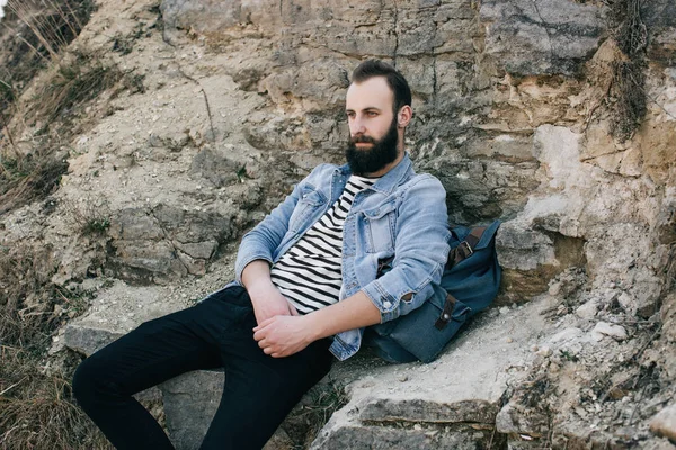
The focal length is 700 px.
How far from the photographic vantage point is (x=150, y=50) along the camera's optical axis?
5.16 metres

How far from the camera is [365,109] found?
353 centimetres

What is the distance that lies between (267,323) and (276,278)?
385 millimetres

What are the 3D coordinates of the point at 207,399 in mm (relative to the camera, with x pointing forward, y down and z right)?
(3463, 870, -646)

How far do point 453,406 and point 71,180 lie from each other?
301 cm

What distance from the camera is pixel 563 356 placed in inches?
111

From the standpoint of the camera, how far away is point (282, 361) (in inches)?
121

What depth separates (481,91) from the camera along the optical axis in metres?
4.05

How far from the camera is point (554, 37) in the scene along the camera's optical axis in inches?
143

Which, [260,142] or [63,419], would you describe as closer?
[63,419]

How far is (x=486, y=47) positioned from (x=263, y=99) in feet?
5.20

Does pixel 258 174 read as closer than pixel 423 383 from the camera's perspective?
No

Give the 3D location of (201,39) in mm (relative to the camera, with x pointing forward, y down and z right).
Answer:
(5035, -1338, -988)

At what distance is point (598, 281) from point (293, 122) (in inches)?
86.4

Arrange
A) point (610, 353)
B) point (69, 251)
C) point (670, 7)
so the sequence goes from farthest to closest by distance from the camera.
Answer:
point (69, 251), point (670, 7), point (610, 353)

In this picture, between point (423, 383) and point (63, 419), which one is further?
point (63, 419)

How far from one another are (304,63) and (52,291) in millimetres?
2119

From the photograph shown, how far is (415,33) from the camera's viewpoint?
4.25m

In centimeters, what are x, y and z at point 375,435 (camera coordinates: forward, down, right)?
(292, 89, 16)

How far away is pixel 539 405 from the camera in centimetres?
271

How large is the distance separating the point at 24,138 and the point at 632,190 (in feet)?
13.5

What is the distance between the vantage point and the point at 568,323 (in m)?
3.12

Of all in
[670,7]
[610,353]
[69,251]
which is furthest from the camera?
[69,251]
